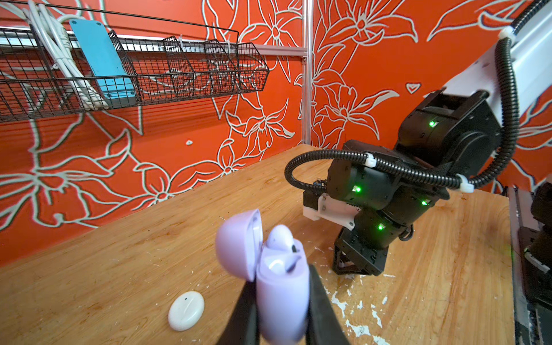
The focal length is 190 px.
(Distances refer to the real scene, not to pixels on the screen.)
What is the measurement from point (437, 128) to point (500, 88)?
57mm

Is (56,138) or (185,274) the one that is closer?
(185,274)

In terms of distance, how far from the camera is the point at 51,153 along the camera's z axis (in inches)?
16.80

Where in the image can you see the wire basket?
(179,75)

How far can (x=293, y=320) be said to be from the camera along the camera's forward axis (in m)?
0.066

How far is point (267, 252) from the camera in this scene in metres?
0.080

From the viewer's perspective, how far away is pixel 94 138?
47.0 centimetres

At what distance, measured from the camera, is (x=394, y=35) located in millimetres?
648

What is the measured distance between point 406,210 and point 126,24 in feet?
2.172

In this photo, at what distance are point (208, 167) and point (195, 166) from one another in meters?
0.048

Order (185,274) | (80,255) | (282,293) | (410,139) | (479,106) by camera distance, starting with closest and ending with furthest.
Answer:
(282,293) < (479,106) < (410,139) < (185,274) < (80,255)

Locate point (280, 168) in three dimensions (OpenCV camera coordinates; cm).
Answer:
(-0.1, 0.9, 74.3)

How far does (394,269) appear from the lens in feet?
1.145

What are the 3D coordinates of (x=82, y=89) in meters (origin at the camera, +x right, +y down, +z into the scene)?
(-0.338, -0.122, 0.330)

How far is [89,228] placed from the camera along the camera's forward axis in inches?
19.74

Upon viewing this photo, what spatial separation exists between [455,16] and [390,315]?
28.50 inches

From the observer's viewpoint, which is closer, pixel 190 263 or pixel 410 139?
pixel 410 139

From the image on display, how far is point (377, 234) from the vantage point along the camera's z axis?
0.865 feet
